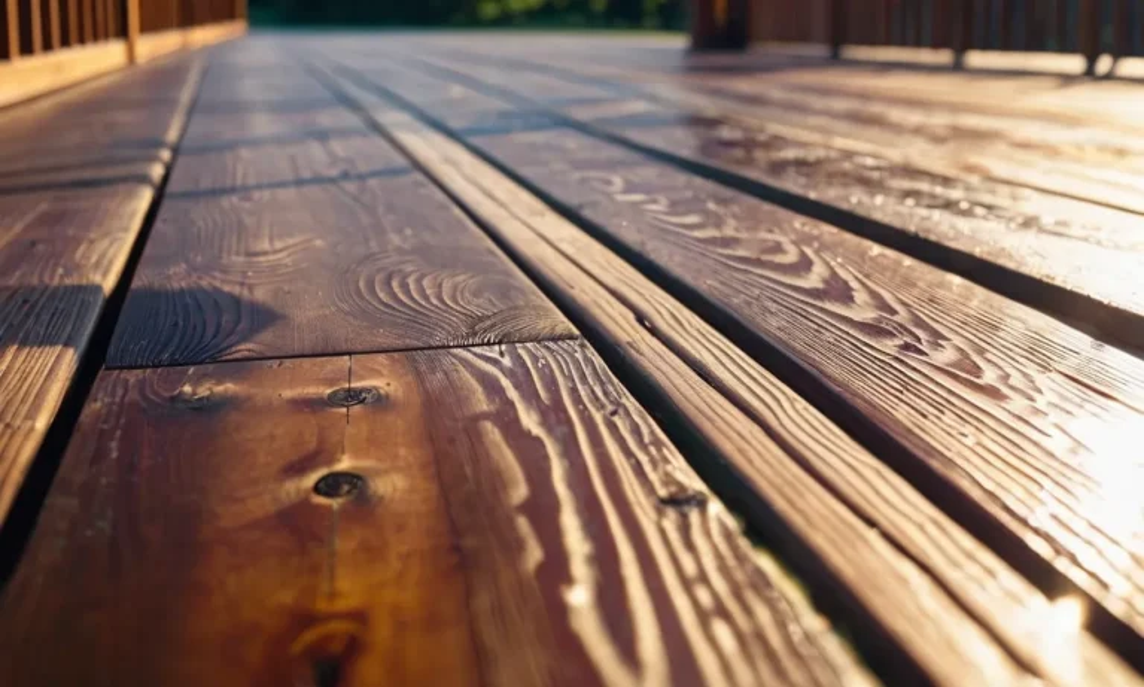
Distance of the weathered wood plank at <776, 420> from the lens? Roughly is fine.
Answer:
965 mm
